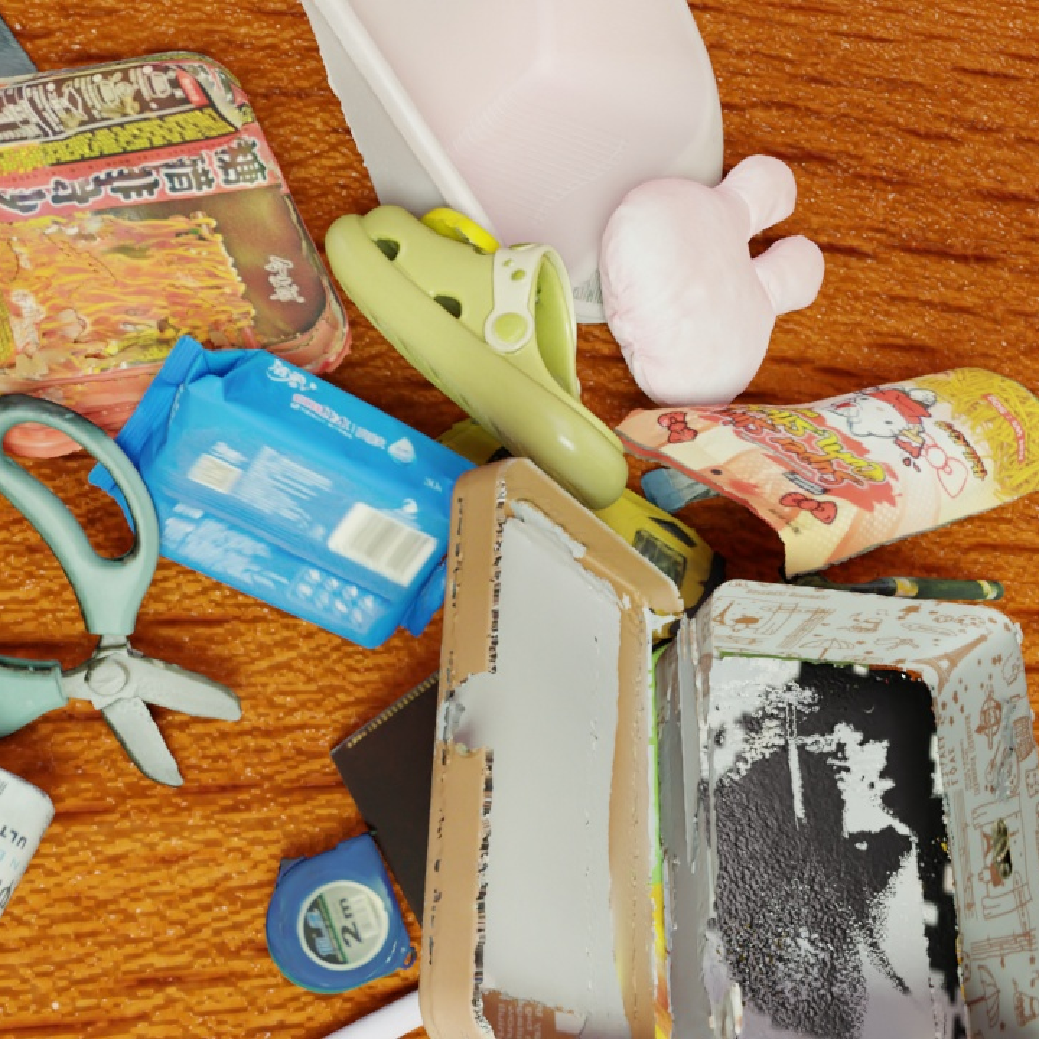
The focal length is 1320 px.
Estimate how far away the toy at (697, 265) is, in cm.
69.3
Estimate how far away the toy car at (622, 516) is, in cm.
62.5
